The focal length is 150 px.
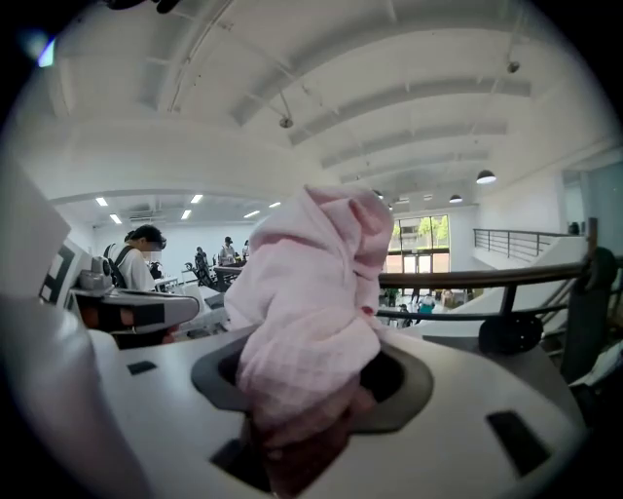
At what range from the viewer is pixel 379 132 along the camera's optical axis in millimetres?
2884

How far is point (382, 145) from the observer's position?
325.9 cm

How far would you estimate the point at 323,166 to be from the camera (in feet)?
14.06

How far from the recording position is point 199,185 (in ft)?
5.44

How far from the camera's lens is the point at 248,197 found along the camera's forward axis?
2.42m

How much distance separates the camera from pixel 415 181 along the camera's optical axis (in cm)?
455.3

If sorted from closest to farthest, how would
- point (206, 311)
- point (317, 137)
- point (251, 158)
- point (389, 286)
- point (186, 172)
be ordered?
point (389, 286)
point (206, 311)
point (186, 172)
point (251, 158)
point (317, 137)

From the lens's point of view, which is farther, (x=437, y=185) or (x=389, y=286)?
(x=437, y=185)

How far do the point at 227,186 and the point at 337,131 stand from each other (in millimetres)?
2765

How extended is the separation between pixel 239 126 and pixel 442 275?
11.272ft

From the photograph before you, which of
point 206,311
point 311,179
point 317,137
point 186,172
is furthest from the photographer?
point 311,179

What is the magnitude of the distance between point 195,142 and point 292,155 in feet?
7.44

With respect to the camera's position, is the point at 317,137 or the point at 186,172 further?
the point at 317,137

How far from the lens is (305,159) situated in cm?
367.1

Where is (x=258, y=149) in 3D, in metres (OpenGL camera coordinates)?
(-1.075, 2.013, -2.463)

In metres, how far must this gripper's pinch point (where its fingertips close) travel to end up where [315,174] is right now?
4.59

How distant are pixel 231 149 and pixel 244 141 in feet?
1.23

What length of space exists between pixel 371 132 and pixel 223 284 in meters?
4.48

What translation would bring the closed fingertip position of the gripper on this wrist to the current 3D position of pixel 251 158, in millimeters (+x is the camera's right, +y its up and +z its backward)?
(-1139, 1797, -2257)

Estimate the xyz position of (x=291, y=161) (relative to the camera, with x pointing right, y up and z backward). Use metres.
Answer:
(-0.524, 2.210, -3.247)

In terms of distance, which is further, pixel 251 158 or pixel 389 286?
pixel 251 158

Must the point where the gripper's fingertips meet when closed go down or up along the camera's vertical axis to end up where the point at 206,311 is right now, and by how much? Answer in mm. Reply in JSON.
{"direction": "down", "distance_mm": 464}

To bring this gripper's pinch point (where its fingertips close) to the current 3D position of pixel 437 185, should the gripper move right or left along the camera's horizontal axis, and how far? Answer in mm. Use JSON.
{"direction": "right", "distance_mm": 4648}

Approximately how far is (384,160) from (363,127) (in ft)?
5.38

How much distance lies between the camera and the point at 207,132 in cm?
163.8

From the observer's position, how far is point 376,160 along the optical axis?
3982 millimetres

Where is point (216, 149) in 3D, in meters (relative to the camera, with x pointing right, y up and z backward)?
(-1.536, 1.627, -1.817)
